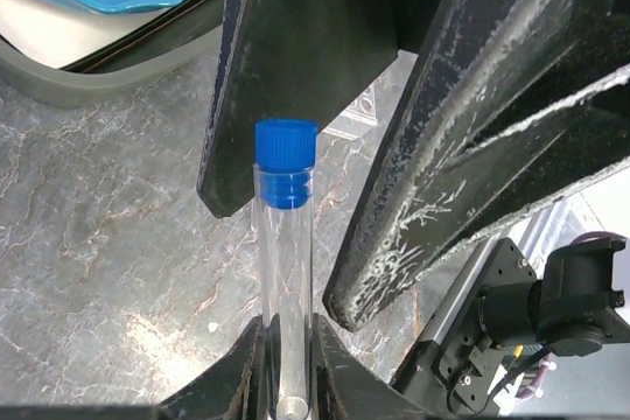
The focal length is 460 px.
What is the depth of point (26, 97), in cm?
29.5
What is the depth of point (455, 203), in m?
0.09
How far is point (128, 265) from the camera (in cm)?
30.9
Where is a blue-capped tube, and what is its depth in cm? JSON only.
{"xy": [285, 140], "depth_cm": 8.8}
